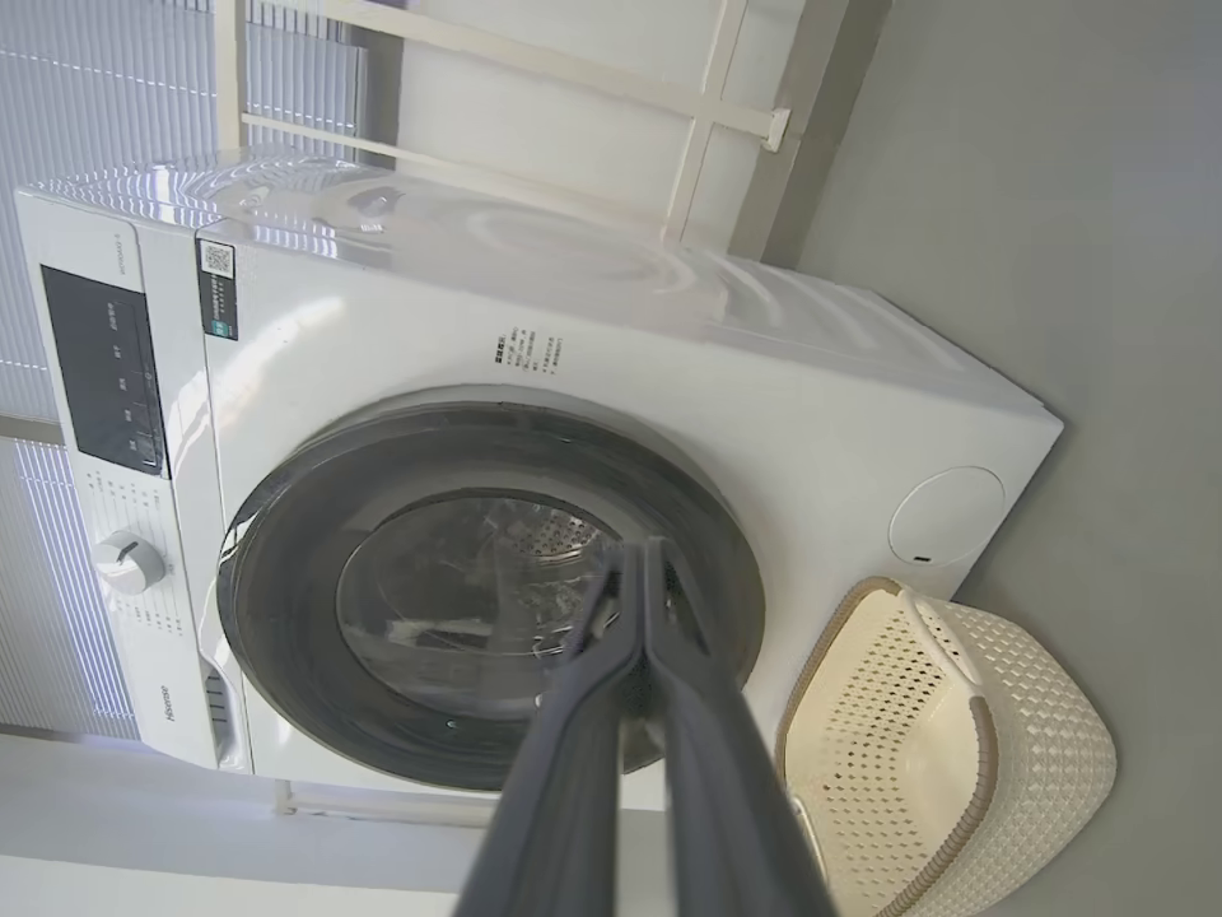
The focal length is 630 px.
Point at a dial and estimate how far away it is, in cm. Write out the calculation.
Location: (127, 559)
Edges: (111, 534), (147, 588)
Size in pixels = sqrt((147 - 111)^2 + (588 - 534)^2) = 65 px
Actual size: about 5.4 cm
Distance = focal length * actual size / size in pixels = 630 * 5.4 / 65 = 52.3 cm
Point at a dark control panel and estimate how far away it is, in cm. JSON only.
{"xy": [103, 369], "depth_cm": 44.7}
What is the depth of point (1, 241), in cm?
114.6
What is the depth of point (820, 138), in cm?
102.1
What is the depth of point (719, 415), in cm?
47.4
